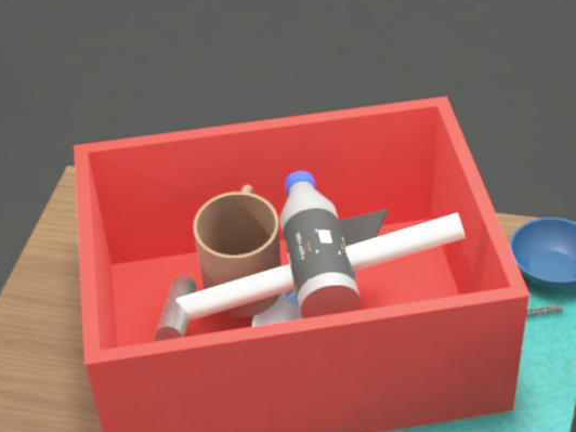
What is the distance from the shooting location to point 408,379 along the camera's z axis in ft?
3.706

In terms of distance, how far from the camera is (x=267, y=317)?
1.270 m

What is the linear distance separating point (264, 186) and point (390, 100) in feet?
5.268

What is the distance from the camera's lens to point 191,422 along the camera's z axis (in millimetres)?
1120

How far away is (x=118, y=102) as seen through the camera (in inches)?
115.06

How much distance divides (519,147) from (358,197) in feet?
4.785

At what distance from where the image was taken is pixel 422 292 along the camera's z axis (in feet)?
4.299

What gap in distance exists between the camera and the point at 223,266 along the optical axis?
119.2cm

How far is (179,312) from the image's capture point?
1.163 metres

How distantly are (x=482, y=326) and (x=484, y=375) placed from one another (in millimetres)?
73

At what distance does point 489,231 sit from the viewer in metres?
1.138

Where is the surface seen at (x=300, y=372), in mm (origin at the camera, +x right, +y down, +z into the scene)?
(11, 144, 1097)

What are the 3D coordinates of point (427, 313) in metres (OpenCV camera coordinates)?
(0.125, 0.088, 1.069)

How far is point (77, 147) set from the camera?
125.6 centimetres

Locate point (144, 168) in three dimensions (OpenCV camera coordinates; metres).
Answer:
(-0.152, -0.051, 1.276)

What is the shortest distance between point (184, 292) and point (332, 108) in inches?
67.46
